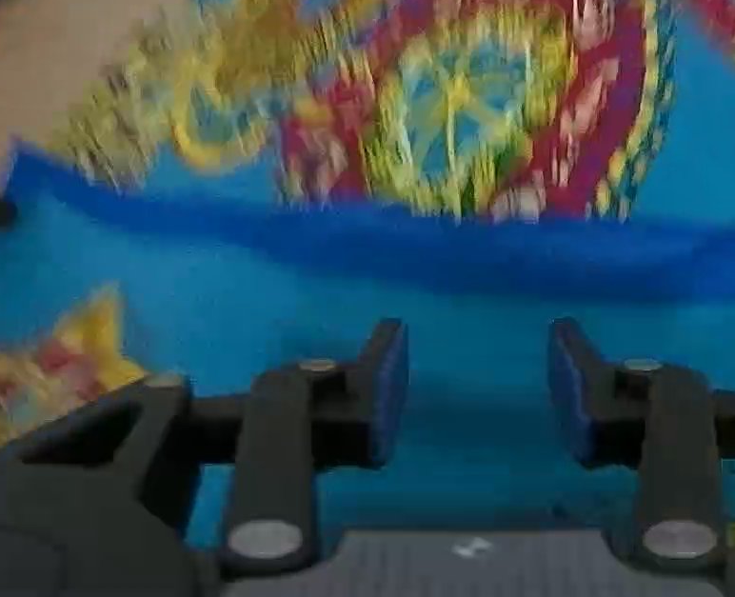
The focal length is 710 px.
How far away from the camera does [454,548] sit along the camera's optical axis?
0.061 meters

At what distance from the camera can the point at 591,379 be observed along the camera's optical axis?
0.345ft

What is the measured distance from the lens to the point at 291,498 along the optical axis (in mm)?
72

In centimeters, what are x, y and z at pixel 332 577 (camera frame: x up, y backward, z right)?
(-2.5, -5.9, -0.4)

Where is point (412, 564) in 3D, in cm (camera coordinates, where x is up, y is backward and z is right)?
(-2.4, -6.0, 0.3)

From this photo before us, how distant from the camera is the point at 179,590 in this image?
0.057 m

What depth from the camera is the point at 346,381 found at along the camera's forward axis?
0.354 ft

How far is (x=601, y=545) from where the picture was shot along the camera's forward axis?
60mm

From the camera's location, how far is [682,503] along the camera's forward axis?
2.55 inches

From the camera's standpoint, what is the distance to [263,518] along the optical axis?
0.069 meters

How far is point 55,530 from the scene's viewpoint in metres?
0.065
